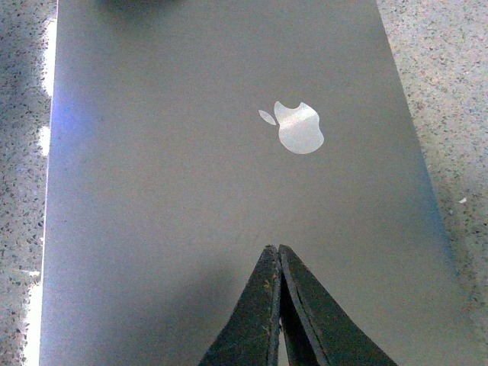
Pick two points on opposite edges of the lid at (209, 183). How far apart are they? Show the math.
True size: about 23.9 cm
Edges: (48, 183), (430, 183)
Size in pixels = 430 - 48 = 382 px
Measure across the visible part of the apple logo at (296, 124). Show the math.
True size: about 4.1 cm
Edges: (279, 101), (315, 149)
Size in pixels = sqrt((315 - 279)^2 + (149 - 101)^2) = 60 px
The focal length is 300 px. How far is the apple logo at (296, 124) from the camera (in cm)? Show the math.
Depth = focal length * true size / size in pixels = 300 * 4.1 / 60 = 20.5 cm
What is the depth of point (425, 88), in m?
0.231
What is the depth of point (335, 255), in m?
0.178
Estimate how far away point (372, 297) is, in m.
0.175
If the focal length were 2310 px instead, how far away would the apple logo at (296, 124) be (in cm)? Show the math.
Depth = focal length * true size / size in pixels = 2310 * 4.1 / 60 = 157.8 cm
